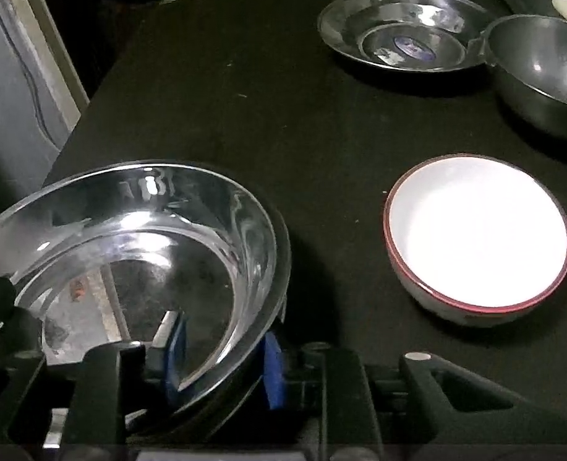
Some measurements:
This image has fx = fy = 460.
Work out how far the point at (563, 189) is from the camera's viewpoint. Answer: Somewhere near 24.3cm.
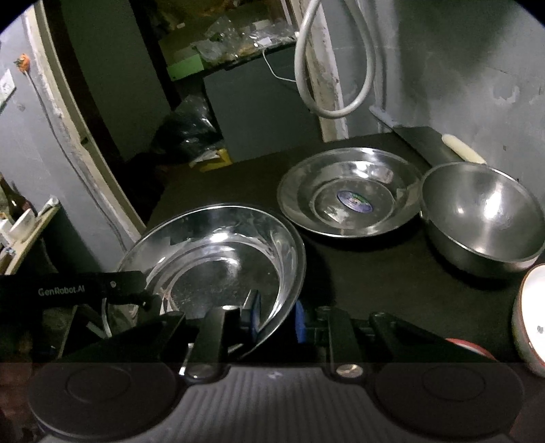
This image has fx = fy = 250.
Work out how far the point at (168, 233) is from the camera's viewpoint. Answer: Somewhere near 22.6cm.
